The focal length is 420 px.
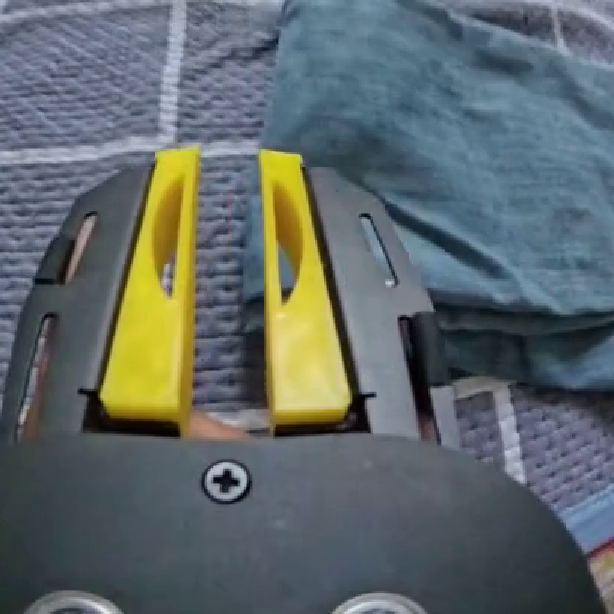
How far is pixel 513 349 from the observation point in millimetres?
223

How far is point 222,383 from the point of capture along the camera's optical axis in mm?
198

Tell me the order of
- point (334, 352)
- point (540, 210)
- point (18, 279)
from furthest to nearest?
1. point (540, 210)
2. point (18, 279)
3. point (334, 352)

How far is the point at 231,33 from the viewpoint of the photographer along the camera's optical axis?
0.807ft

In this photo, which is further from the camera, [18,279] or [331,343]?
[18,279]

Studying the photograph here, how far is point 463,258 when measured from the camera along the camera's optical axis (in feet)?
0.72

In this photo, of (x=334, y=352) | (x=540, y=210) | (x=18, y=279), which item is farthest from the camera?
(x=540, y=210)

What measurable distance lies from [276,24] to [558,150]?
0.708ft

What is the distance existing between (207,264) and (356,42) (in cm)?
16.7

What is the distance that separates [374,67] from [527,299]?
0.16 m

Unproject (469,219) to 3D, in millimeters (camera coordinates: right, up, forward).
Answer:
(90, 43, 225)

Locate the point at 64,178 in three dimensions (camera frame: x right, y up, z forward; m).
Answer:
(-0.137, 0.065, 0.206)

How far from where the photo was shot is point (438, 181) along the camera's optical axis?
8.85 inches

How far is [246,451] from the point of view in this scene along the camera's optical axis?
60 mm

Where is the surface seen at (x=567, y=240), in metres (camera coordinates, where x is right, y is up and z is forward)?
(0.156, 0.028, 0.232)

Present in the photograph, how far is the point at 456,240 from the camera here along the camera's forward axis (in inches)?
8.53

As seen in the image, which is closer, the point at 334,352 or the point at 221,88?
the point at 334,352

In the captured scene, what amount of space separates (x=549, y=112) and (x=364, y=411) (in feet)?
0.93

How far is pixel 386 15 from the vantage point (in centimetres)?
23.9

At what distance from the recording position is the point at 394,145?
0.22m

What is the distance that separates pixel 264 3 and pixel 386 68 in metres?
0.12

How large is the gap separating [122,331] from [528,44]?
0.34 m

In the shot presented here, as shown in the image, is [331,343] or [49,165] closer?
[331,343]
